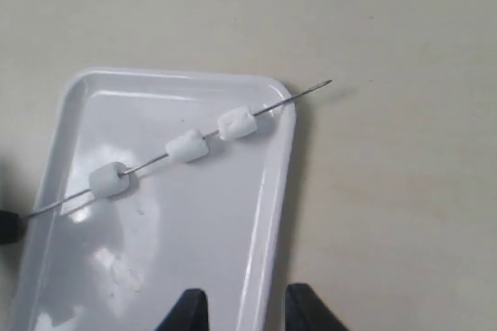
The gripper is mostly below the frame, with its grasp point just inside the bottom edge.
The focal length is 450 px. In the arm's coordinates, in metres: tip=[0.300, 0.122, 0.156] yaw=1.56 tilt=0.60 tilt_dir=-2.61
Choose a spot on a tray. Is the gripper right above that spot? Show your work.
Tray: pixel (108, 264)
Where the gripper would land: (329, 293)
Error right in the image ~ -0.160 m
Error up in the image ~ 0.016 m
Image right, in the arm's axes = (cos(yaw), sin(yaw)) = (cos(1.56), sin(1.56)) = (0.011, 1.000)
Image up, in the arm's axes = (-sin(yaw), cos(yaw)) = (-1.000, 0.011)
Move = error right * image right + error up * image up = -0.160 * (0.011, 1.000) + 0.016 * (-1.000, 0.011) = (-0.018, -0.160) m
New position = tip + move = (0.300, 0.122) + (-0.018, -0.160) = (0.282, -0.038) m
Length of the move = sqrt((-0.018)**2 + (-0.160)**2) = 0.161 m
Lined up (within 0.02 m)? 0.161 >= 0.02, so no
